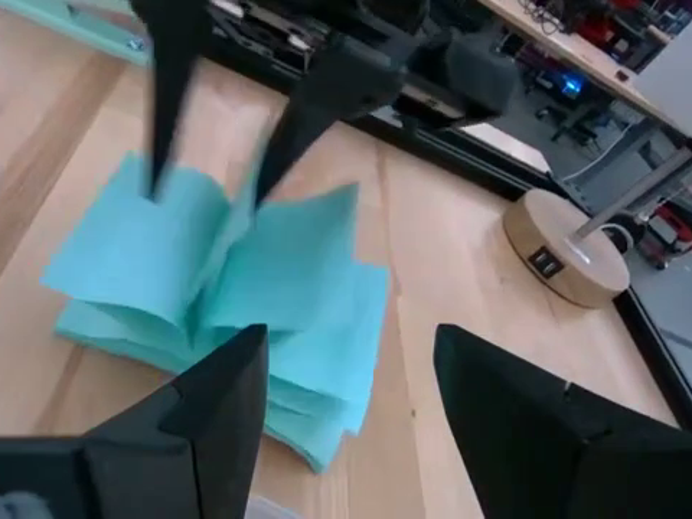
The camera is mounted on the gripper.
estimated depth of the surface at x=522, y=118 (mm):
3720
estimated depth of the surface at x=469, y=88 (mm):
165
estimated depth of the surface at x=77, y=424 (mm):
186
